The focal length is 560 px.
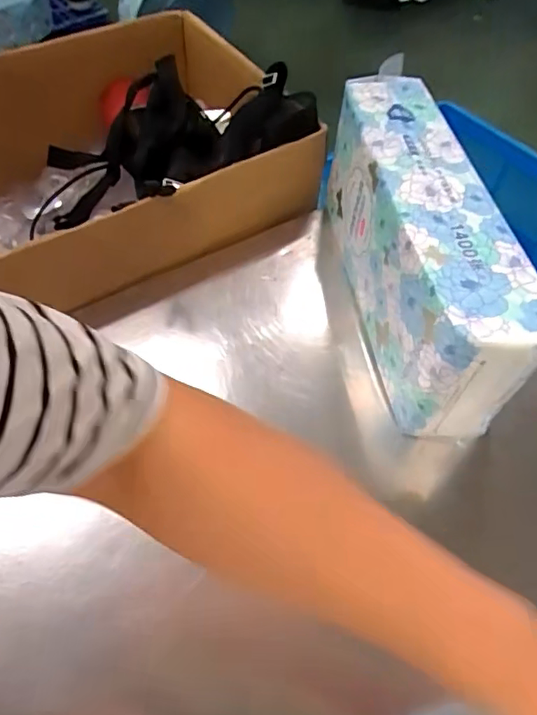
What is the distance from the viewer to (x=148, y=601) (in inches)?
18.36

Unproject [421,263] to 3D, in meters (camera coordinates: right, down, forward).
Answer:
(0.124, -0.077, 0.456)

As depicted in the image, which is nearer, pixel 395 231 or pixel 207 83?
pixel 395 231

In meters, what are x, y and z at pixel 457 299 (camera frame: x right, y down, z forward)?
(0.144, -0.045, 0.430)

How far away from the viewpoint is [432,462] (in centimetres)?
57.2

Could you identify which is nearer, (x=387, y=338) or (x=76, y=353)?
(x=76, y=353)

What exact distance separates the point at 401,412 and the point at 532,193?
1.121m

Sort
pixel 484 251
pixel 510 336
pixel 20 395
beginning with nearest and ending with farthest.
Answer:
pixel 20 395
pixel 510 336
pixel 484 251

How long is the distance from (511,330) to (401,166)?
0.193 meters

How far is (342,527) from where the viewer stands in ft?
0.858

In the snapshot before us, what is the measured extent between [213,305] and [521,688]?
45.5 centimetres

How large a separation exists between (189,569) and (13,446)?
28.7 cm

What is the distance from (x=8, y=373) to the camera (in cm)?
21.6

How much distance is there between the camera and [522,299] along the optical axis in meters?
0.436

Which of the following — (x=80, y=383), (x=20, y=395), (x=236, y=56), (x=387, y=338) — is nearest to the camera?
(x=20, y=395)

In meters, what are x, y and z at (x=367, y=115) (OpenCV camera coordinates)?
(0.103, -0.252, 0.574)

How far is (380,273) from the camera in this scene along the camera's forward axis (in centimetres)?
54.0

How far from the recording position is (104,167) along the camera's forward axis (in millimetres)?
786

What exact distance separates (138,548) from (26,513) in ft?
0.333

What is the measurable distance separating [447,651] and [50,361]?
0.214 metres

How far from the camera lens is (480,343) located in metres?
0.412

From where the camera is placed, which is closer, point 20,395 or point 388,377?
point 20,395

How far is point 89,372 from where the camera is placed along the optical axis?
0.804 ft
